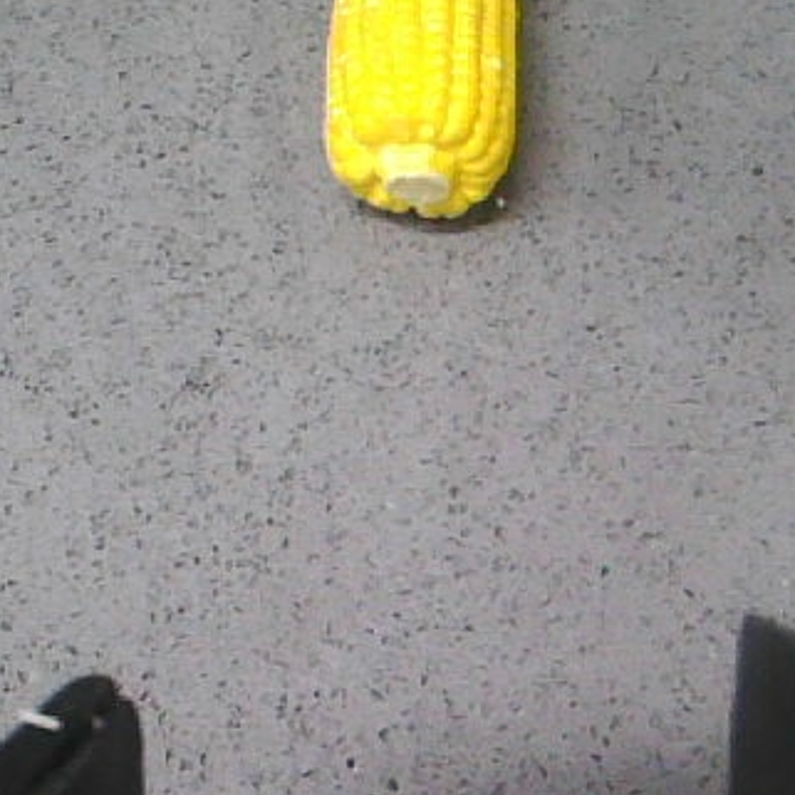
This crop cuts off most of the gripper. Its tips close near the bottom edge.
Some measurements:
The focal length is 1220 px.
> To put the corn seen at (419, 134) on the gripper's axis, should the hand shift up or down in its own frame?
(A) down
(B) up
B
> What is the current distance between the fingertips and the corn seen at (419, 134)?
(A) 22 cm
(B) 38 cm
A
